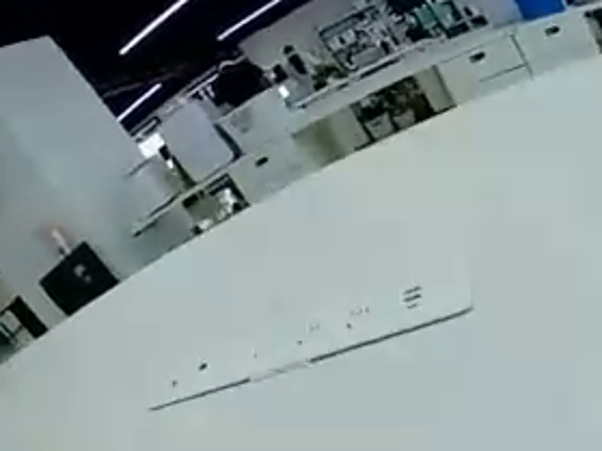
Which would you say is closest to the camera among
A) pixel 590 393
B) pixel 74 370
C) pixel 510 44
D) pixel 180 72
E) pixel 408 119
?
pixel 590 393

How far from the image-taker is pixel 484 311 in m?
0.259

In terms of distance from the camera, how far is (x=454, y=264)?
0.325 metres

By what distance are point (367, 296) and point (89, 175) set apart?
2.902 meters

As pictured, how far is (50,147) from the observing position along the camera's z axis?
2.677 meters

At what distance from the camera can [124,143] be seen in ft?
10.681

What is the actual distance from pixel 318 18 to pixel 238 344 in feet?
20.923

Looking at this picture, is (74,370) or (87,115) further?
(87,115)

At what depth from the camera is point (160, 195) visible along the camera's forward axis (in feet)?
8.709

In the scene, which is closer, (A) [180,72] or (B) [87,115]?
(B) [87,115]

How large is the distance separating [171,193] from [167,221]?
0.541 meters

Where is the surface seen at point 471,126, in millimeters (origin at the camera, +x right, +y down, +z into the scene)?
(248, -156, 627)

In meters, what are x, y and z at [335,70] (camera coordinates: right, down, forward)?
(0.464, -1.901, 5.299)

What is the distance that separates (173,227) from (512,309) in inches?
121.48

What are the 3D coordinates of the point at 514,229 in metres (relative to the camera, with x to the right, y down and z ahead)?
(0.163, -0.006, 0.324)

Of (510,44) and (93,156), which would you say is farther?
(93,156)

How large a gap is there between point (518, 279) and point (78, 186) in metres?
2.918

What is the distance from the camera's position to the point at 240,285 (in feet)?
1.756

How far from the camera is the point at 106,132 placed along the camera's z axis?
3163mm

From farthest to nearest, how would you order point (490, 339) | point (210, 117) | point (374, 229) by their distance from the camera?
point (210, 117) → point (374, 229) → point (490, 339)

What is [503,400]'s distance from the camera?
19.3 cm

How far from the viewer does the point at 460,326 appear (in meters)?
0.260

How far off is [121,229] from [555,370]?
9.609 ft
